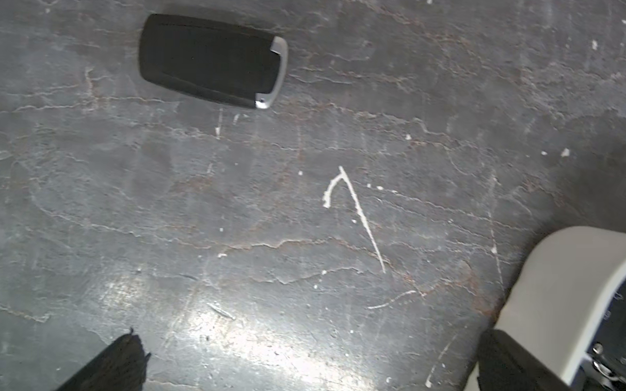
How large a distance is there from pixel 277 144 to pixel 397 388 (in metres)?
0.168

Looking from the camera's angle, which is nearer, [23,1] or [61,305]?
[23,1]

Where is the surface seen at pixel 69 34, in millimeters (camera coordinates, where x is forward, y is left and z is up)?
(180, 132, 82)

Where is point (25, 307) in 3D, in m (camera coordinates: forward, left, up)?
(0.199, 0.160, -0.058)

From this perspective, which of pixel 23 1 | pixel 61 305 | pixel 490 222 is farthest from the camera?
pixel 490 222

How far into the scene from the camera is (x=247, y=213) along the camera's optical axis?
20.8 cm

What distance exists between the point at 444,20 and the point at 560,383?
0.191 meters

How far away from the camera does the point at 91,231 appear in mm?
197

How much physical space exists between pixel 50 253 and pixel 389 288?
0.654 ft

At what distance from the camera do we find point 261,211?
20.9cm

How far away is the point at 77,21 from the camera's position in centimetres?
17.9

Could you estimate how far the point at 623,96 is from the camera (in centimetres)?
23.1

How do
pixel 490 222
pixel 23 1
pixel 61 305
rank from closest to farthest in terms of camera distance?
pixel 23 1 → pixel 61 305 → pixel 490 222

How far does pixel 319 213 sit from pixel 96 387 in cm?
14.6

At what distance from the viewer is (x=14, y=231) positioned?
0.191 metres

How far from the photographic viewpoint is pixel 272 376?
0.226 meters

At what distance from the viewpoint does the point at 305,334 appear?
22.4 centimetres

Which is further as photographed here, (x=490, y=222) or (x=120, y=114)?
(x=490, y=222)

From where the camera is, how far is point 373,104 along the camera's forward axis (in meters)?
0.208

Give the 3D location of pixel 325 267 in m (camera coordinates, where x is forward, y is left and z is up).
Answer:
(0.220, -0.008, -0.041)

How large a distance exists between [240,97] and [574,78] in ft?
0.710

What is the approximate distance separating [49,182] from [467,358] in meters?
0.275
